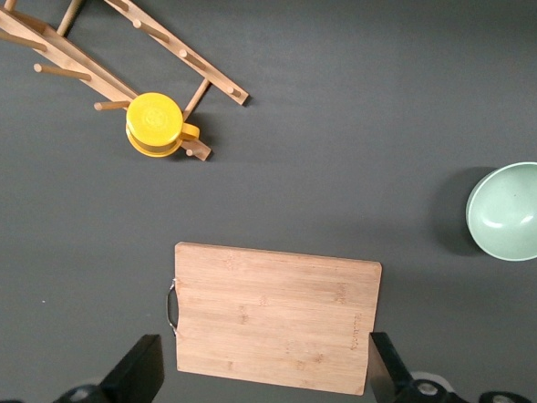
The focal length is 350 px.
(1) Along the direction of approach, how far does the wooden cutting board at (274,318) lie ahead of the tips? Reply in plain English.
Solution: 405 mm or so.
(2) What vertical offset, in the gripper frame, lies between the yellow cup and the gripper's approach axis? Reply in plain English.
Solution: You need 151 mm up.
(3) Compute the distance along the gripper's forward axis from the finger tips to the yellow cup. Reply in plain English.
Solution: I'd say 286 mm.
(4) sideways move needed to align with the yellow cup? Reply in plain English.
Solution: Around 153 mm to the left.
